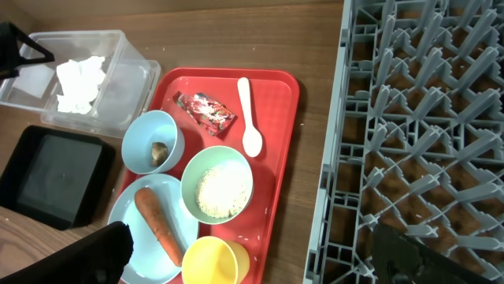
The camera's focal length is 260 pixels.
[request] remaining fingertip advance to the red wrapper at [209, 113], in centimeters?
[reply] Approximately 38.0 centimeters
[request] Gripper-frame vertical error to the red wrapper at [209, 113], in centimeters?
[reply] Down by 7.8 centimeters
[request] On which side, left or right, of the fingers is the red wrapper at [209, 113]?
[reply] Left
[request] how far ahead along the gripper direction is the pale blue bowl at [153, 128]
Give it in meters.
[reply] Approximately 0.374 meters
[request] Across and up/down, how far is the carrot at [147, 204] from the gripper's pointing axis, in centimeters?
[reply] Left by 17.1 centimeters, then down by 20.1 centimeters
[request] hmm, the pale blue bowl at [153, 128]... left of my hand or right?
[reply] Left
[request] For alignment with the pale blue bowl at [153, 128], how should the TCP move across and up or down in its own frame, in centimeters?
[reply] Left by 18.4 centimeters, then down by 10.7 centimeters
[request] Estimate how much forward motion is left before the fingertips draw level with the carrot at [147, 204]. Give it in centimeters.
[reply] Approximately 27.0 centimeters
